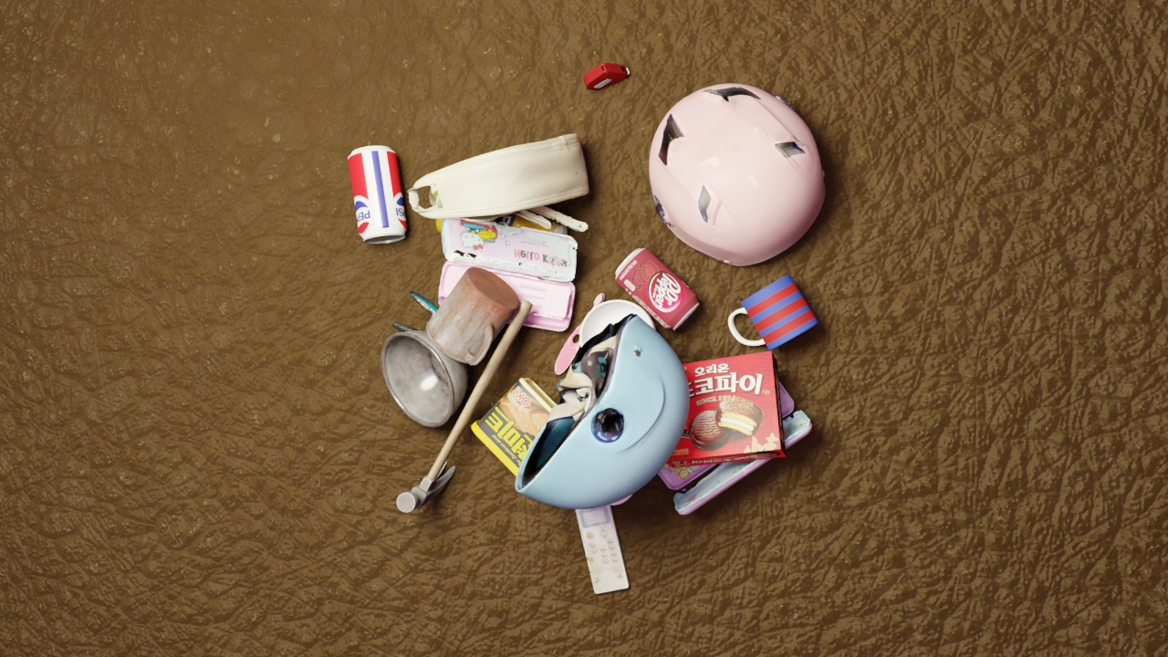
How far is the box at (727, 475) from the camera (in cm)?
112.4
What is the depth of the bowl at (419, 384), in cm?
120.1
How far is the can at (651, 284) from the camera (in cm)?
116.3
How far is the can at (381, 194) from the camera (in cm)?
123.4
